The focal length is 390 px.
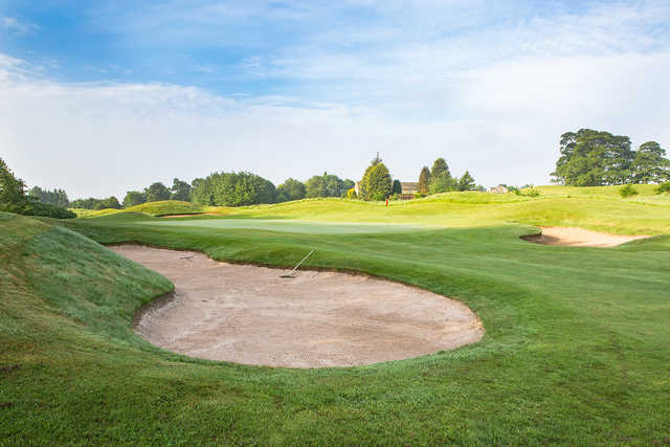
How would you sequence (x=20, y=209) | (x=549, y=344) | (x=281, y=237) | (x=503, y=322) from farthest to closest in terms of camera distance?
(x=20, y=209) > (x=281, y=237) > (x=503, y=322) > (x=549, y=344)

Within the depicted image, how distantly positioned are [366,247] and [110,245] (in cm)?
1435

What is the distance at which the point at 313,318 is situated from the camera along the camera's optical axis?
10.1 m

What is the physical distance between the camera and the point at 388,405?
4.21 meters

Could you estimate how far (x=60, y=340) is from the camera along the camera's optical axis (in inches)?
194

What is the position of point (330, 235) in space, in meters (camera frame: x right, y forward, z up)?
(-0.32, 26.27, -0.78)

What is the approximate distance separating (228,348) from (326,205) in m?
59.4

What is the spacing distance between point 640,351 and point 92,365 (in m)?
7.74

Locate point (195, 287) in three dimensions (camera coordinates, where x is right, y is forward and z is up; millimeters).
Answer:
(-4881, 13461, -2230)

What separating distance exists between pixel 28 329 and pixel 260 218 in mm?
46311

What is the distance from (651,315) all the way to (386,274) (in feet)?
24.8

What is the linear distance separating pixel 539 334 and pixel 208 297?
930 cm

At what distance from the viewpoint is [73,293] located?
317 inches

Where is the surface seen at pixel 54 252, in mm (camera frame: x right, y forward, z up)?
(-7090, 9758, -742)

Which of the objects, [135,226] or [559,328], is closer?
[559,328]

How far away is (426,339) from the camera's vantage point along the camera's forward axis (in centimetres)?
863

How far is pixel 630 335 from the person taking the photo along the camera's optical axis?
6828 mm

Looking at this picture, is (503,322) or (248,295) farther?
(248,295)

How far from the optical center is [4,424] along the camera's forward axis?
3.18m

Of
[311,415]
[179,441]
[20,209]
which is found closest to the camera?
[179,441]

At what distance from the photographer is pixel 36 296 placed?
22.4 ft

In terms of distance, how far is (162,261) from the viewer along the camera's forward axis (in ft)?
59.8

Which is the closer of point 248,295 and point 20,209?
point 248,295
